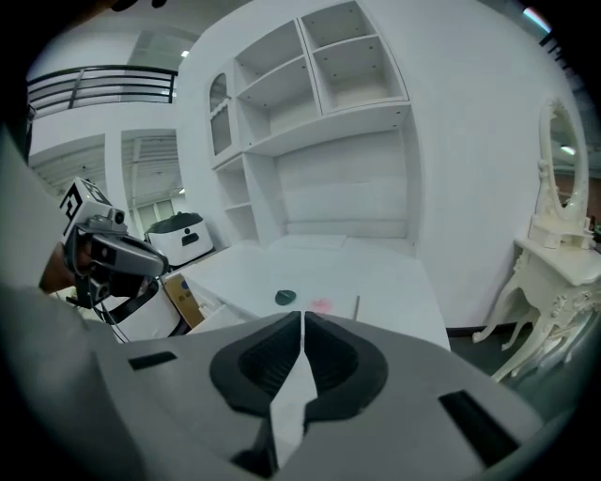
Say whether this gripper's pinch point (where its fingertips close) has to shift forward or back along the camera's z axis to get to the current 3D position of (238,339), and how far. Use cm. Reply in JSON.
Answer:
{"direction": "back", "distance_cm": 4.8}

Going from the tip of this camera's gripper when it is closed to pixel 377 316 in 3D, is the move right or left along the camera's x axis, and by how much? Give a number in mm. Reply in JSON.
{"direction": "right", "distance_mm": 163}

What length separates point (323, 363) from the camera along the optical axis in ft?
0.232

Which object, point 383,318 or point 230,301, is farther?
point 230,301

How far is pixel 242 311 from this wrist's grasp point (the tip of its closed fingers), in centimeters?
30.5

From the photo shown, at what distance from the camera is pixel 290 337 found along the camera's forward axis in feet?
0.281

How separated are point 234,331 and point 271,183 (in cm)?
82.2

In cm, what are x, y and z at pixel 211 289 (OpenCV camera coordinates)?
(-31.2, 16.5, 42.6)

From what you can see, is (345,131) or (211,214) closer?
(345,131)

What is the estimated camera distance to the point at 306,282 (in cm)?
41.3

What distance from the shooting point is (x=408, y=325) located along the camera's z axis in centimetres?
21.3

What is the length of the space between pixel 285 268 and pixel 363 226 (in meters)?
0.445

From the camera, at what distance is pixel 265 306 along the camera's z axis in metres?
0.334

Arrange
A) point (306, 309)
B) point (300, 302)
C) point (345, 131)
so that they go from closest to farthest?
point (306, 309) < point (300, 302) < point (345, 131)

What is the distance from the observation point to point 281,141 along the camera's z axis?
55.2 centimetres

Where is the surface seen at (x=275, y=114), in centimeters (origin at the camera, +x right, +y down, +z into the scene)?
(-15.9, -76.2, 66.6)

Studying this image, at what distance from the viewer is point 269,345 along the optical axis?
0.064 metres

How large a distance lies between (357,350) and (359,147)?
75.3 cm

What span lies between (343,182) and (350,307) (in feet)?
1.928

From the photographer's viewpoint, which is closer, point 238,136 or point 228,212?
point 238,136

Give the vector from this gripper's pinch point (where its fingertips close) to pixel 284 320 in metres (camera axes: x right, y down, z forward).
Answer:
(-0.006, 0.004, -0.013)

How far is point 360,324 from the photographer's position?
7.7 centimetres

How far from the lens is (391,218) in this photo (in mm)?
610

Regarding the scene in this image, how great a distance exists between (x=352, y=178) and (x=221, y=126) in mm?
769

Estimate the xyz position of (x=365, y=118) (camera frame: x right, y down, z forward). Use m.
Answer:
(0.228, -0.442, 0.387)

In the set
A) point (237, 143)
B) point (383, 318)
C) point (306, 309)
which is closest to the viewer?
point (383, 318)

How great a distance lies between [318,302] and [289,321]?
0.831 feet
